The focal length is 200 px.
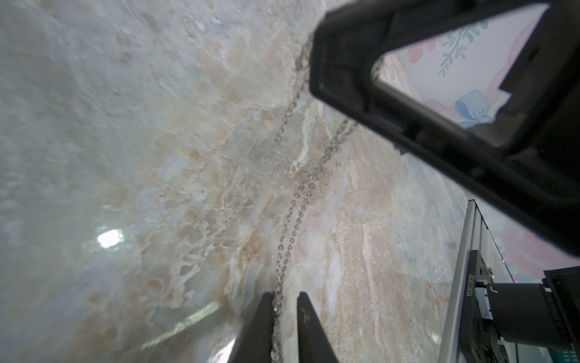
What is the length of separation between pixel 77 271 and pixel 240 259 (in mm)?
56

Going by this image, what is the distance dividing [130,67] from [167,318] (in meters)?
0.103

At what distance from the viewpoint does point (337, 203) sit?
157 mm

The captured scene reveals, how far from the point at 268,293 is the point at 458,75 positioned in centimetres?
59.4

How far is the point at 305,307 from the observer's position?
81mm

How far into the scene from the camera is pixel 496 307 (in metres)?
0.250

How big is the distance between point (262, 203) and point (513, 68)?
110 mm

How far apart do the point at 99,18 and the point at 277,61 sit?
10.8cm

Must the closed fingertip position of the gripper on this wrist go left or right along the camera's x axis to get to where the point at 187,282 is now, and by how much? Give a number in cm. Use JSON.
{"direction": "left", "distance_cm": 4.0}

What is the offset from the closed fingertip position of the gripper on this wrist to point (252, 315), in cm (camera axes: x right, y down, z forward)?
(-1.5, 0.6, -0.2)

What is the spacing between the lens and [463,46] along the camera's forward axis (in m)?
0.431

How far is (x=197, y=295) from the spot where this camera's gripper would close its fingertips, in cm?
3.9

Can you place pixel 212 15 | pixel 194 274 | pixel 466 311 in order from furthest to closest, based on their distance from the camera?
pixel 466 311 > pixel 212 15 > pixel 194 274

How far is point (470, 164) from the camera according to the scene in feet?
0.167

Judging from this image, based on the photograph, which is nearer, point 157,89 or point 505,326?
point 157,89

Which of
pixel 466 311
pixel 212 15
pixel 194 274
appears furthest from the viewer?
pixel 466 311

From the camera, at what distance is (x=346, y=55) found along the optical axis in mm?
47

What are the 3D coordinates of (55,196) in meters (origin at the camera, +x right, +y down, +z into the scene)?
(-0.076, 0.003, 0.067)

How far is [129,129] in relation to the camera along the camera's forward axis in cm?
8.6

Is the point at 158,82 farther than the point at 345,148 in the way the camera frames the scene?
No

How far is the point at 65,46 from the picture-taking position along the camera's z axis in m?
0.081

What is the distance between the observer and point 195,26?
0.407 feet

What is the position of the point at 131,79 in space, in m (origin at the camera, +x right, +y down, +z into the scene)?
(-0.070, -0.045, 0.092)

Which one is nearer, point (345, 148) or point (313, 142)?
point (313, 142)

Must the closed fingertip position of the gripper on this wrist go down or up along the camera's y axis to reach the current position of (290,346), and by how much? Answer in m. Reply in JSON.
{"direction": "down", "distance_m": 0.024}

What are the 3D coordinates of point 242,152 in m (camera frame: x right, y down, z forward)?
(-0.025, -0.017, 0.117)
